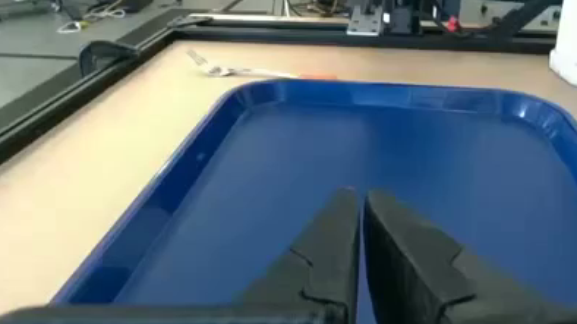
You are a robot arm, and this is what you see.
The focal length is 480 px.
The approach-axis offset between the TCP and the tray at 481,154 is 348 mm.
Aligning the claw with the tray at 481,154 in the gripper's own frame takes 155 mm right and 138 mm down.
